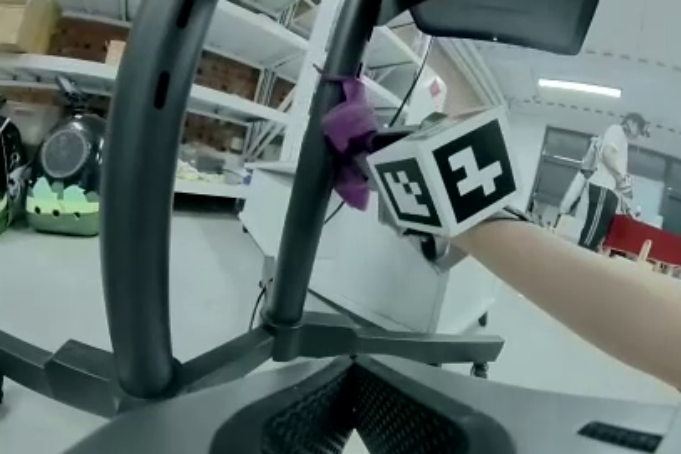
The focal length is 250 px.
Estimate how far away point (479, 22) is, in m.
0.272
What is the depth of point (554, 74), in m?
2.815
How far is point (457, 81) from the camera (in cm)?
339.0
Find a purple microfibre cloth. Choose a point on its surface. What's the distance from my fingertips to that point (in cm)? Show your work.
Where the fingertips would meet: at (363, 352), depth ≈ 11.0 cm
Purple microfibre cloth: at (348, 126), depth ≈ 25.7 cm
Forward = object depth - fingertip depth = 25.7 - 11.0 = 14.7 cm
Right of the fingertips ≈ -0.6 cm
Down from the fingertips ≈ -17.1 cm
Straight-line distance = sqrt(forward^2 + right^2 + down^2) = sqrt(14.7^2 + (-0.6)^2 + (-17.1)^2) = 22.6 cm
